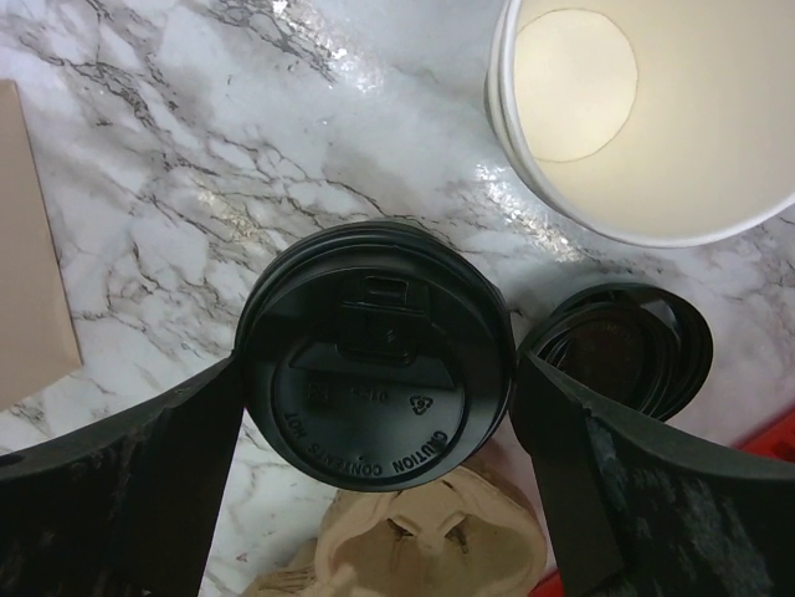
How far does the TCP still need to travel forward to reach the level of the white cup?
Approximately 103 mm
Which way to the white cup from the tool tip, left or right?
Right
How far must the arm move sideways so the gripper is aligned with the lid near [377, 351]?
1 mm to the left
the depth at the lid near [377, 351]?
Approximately 143 mm
